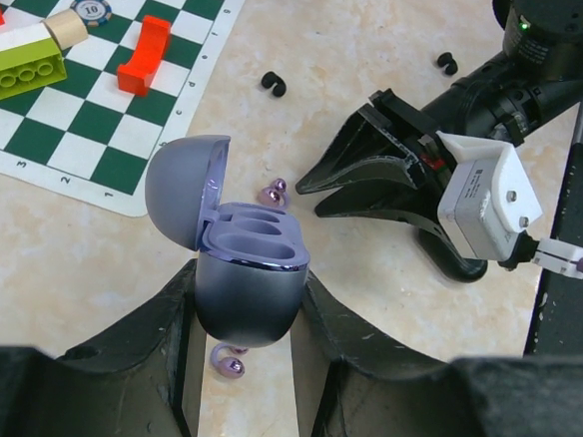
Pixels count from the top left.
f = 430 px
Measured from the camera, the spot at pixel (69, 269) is 30.4 cm away.
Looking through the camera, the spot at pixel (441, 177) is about 27.3 cm away.
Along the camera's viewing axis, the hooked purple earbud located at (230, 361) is 30.2 cm out.
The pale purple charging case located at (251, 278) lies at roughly 9.4 cm from the camera.
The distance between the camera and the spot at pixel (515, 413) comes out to 3.3 cm.
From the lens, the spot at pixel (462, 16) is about 56.3 cm away.
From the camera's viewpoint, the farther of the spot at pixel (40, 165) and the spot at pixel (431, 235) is the spot at pixel (431, 235).
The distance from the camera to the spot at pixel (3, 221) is 30.4 cm.
